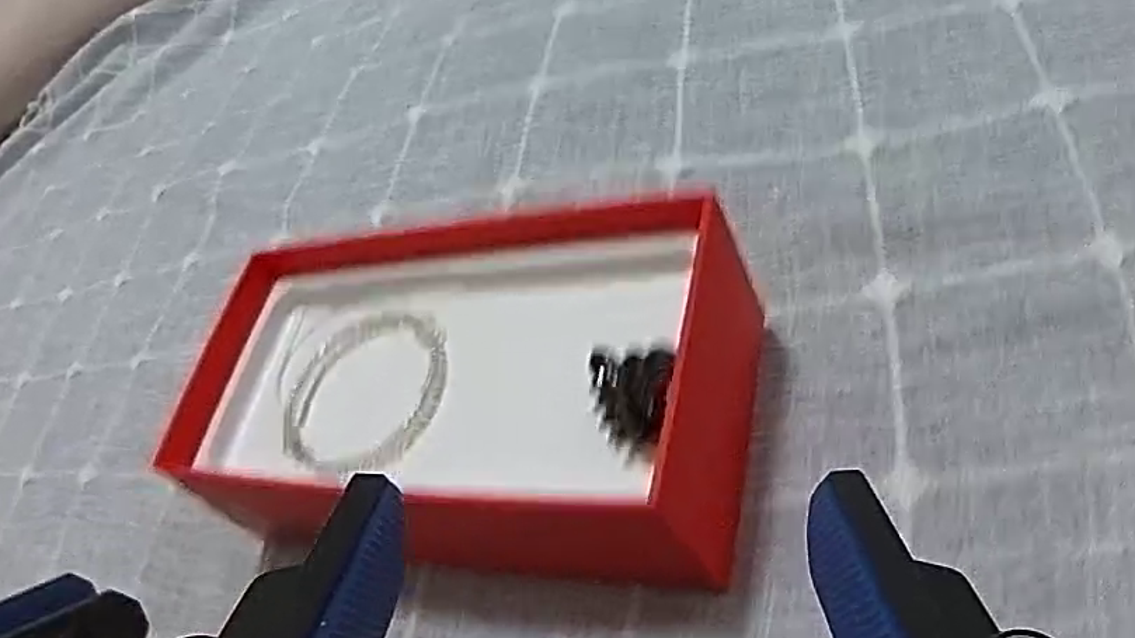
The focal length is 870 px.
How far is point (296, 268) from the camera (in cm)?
30.1
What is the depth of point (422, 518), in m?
0.215
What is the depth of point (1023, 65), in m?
0.291
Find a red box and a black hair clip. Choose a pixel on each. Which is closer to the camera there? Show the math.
Red box: pixel (679, 532), depth ≈ 18.7 cm
Black hair clip: pixel (625, 380), depth ≈ 21.2 cm
Depths: 18.7 < 21.2
Closer to the camera: red box
